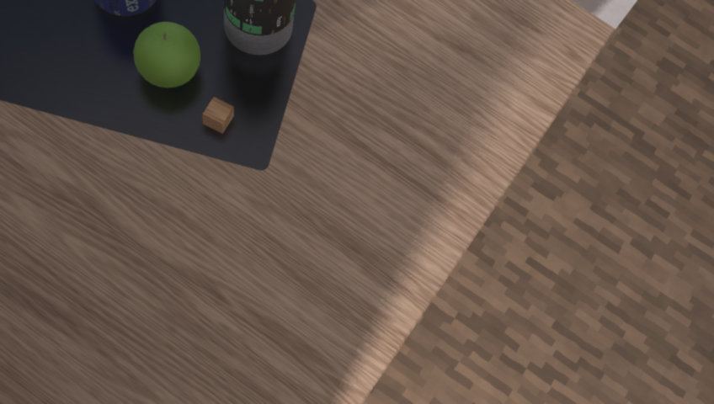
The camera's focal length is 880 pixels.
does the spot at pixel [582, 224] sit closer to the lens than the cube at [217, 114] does nope
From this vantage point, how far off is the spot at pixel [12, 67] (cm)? 92.2 centimetres
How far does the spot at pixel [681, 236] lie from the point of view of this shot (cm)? 167.5 centimetres
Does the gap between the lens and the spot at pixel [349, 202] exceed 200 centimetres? nope
